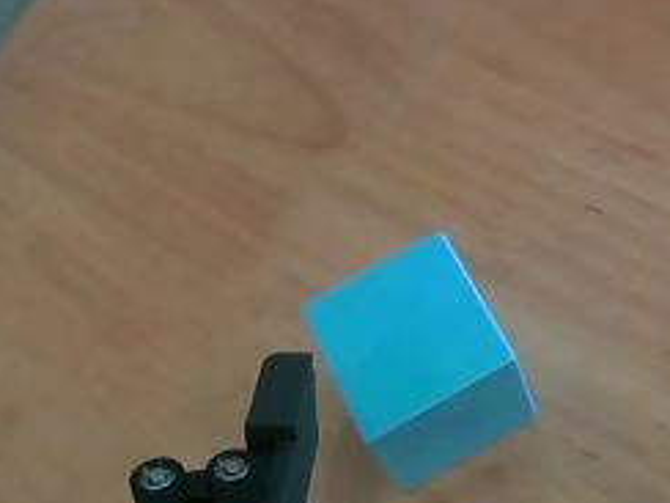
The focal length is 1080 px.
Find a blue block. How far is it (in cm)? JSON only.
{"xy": [424, 364], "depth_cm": 18.7}
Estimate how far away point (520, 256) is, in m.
0.23
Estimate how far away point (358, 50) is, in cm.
27.0
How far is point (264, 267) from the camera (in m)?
0.24
